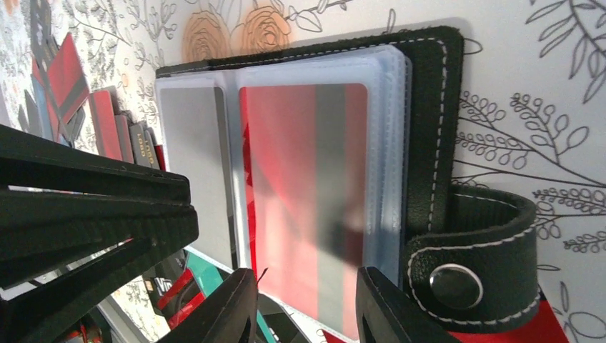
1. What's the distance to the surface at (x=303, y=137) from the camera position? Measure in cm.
about 10 centimetres
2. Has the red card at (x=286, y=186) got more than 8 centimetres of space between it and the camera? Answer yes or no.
yes
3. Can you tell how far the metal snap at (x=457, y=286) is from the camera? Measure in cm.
about 6 centimetres
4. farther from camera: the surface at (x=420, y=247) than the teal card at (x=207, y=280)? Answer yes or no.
no
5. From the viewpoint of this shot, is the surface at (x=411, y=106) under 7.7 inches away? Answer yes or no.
yes
